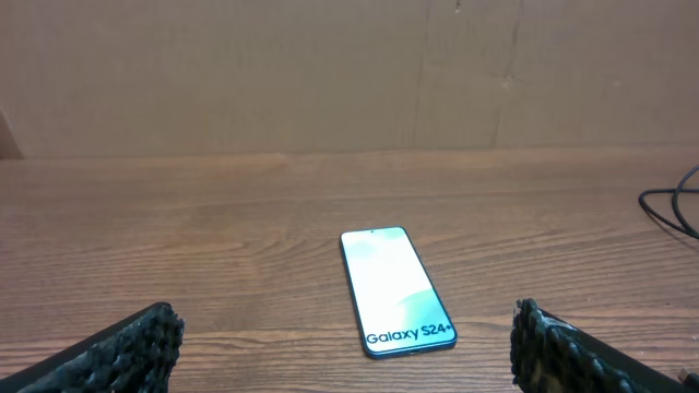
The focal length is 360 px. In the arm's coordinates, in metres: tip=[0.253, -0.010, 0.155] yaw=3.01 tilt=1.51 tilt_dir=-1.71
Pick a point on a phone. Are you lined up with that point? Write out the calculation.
Phone: pixel (406, 326)
Going straight down, the gripper lands: below the picture
Offset right in the picture ≈ 0.049 m
Offset up in the picture ≈ 0.131 m
Picture right, in the arm's axes = (cos(yaw), sin(yaw)) = (cos(3.01), sin(3.01)) = (-0.991, 0.131)
Picture up, in the arm's axes = (-sin(yaw), cos(yaw)) = (-0.131, -0.991)
Move = offset right × picture right + offset up × picture up = 0.049 × (-0.991, 0.131) + 0.131 × (-0.131, -0.991) = (-0.066, -0.123) m
Goal = tip + move = (0.253, -0.010) + (-0.066, -0.123) = (0.187, -0.133) m
Length of the move = √((-0.066)² + (-0.123)²) = 0.140 m
Lined up (within 0.02 m)? 0.140 ≥ 0.02, so no
